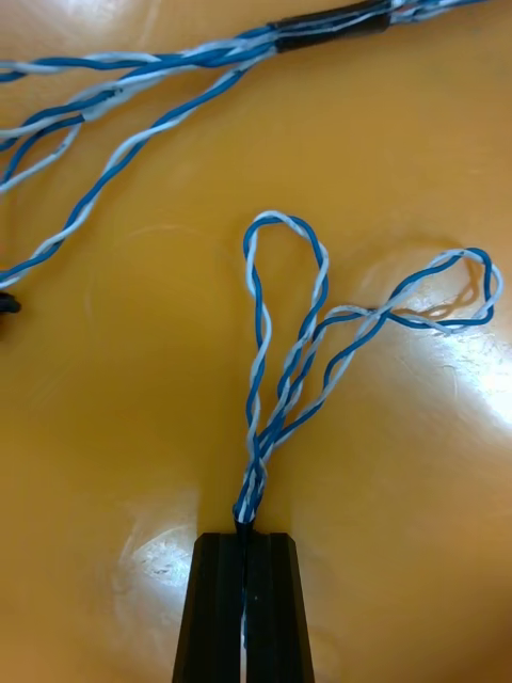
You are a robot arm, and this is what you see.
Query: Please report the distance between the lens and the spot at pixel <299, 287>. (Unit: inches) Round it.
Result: 3
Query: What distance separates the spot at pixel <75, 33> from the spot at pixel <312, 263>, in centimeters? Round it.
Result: 6
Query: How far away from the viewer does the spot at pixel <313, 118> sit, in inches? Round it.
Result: 3
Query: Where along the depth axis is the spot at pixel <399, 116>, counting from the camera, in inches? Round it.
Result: 3
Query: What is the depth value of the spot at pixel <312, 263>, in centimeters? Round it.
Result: 8
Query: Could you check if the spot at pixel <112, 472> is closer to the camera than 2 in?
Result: no
